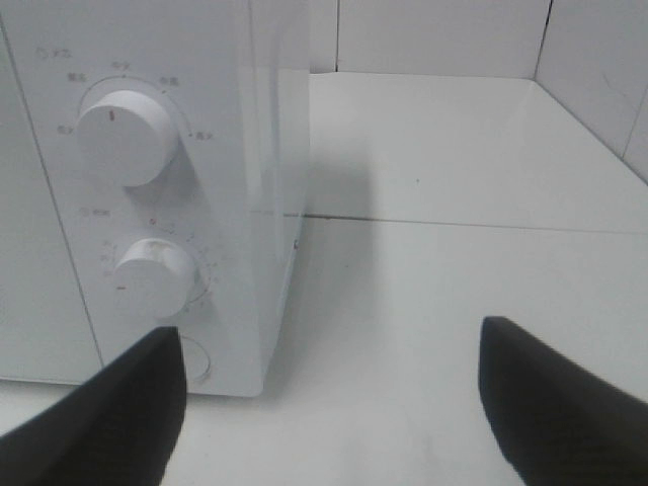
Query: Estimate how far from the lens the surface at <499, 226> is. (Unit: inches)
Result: 20.8
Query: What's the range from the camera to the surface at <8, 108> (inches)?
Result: 8.7
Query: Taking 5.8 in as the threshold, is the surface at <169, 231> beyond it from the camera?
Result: yes
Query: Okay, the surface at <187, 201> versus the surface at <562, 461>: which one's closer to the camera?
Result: surface at <562, 461>
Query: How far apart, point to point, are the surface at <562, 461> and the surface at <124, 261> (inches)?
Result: 7.9
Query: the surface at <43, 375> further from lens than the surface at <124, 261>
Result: yes
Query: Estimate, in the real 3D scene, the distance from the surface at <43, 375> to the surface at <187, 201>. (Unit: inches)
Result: 6.3
